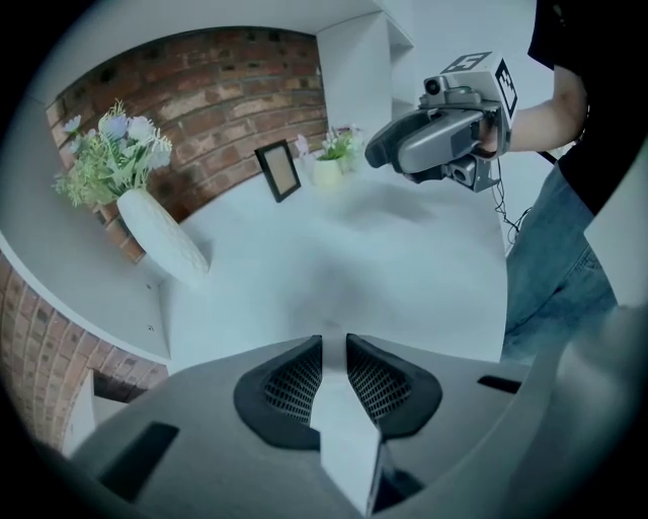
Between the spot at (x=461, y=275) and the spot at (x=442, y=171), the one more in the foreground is the spot at (x=442, y=171).
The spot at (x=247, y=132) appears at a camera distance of 33.1 cm.
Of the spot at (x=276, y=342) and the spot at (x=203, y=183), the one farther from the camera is the spot at (x=203, y=183).
